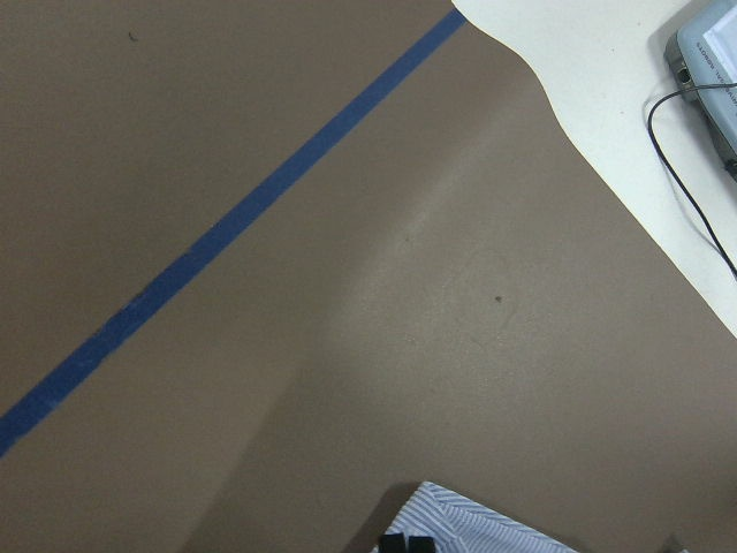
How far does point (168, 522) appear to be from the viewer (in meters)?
0.20

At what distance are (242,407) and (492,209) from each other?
0.546 feet

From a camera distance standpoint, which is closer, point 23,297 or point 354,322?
point 23,297

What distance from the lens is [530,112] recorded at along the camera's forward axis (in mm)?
314

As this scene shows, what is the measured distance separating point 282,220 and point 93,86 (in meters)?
0.09

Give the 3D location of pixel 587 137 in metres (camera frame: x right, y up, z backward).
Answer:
(0.201, 0.130, -0.491)

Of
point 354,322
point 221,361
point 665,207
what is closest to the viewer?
point 221,361

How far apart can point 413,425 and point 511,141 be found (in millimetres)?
169

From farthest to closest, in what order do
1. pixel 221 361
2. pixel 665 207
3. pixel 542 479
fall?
pixel 665 207 → pixel 542 479 → pixel 221 361

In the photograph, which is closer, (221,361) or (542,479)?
(221,361)

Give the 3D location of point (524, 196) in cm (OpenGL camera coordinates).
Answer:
(8.8, 4.7, -30.3)

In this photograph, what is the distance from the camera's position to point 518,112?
310 mm

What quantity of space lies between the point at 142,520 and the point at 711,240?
0.56 metres

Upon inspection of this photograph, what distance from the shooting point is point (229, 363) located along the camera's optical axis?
0.719 feet

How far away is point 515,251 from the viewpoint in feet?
0.96

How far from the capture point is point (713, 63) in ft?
1.78

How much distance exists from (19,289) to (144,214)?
2.06 inches

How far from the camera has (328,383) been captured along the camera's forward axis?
23.5cm

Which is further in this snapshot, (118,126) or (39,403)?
(118,126)

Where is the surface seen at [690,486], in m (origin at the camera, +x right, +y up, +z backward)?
(0.190, -0.122, -0.315)

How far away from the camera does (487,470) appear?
0.853ft

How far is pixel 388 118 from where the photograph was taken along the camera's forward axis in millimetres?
274

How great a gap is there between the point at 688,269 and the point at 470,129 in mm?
343
